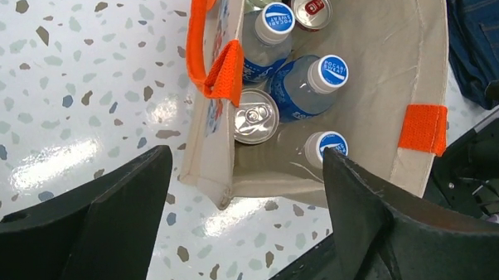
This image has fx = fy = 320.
Distance of the bottle at (303, 88) from the gripper fingertips? Use a full sentence.
The bottle at (303, 88) sits 16.5 centimeters from the gripper's fingertips.

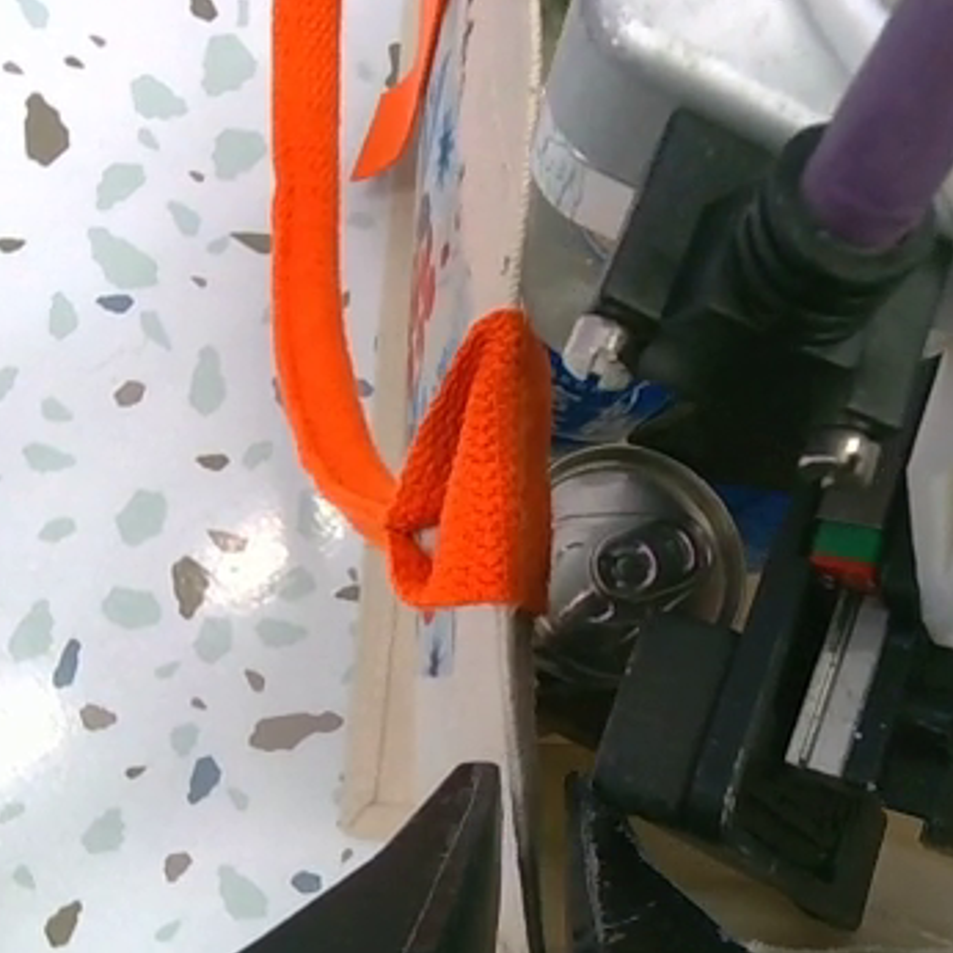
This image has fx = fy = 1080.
Distance of the silver can at (648, 543) from the gripper fingertips? Use a full sentence.
The silver can at (648, 543) sits 9.1 centimeters from the gripper's fingertips.

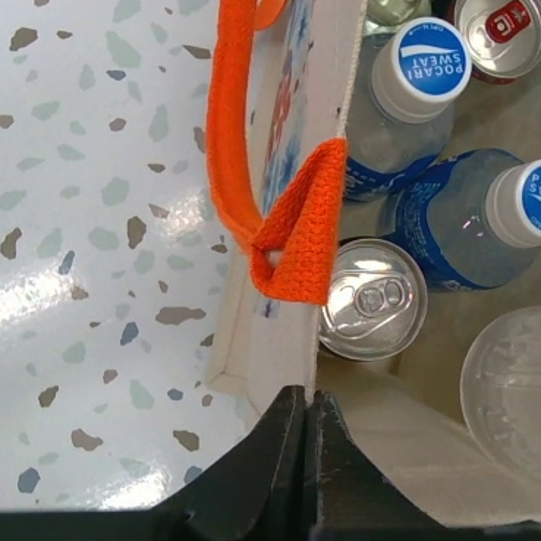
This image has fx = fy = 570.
Distance of the red-and-silver can at (499, 15) from the gripper fingertips? Use a full sentence.
The red-and-silver can at (499, 15) sits 22.9 centimeters from the gripper's fingertips.

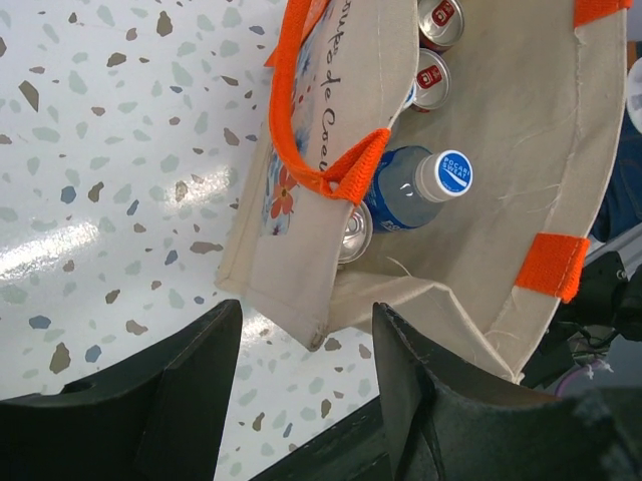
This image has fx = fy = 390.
Distance of the Pocari Sweat bottle at (415, 179) from the gripper fingertips? Use a full sentence.
The Pocari Sweat bottle at (415, 179) sits 14.2 centimeters from the gripper's fingertips.

